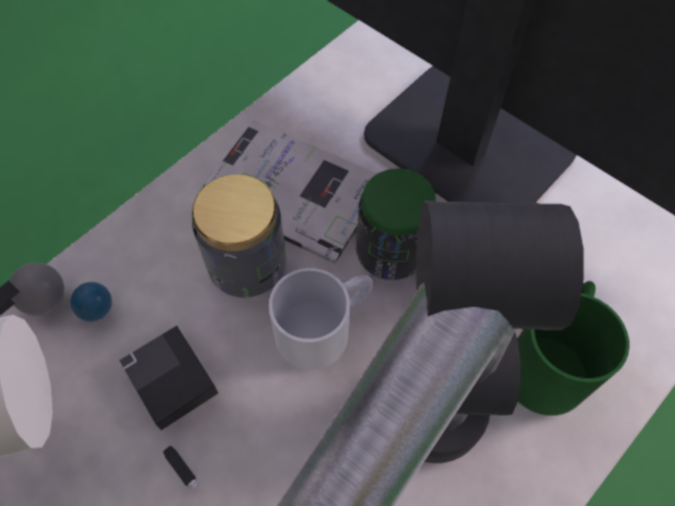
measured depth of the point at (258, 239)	24.9 inches
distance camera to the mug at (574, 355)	27.3 inches
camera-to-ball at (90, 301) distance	26.7 inches
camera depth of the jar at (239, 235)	24.7 inches
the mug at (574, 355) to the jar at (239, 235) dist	14.3 inches
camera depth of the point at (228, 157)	31.7 inches
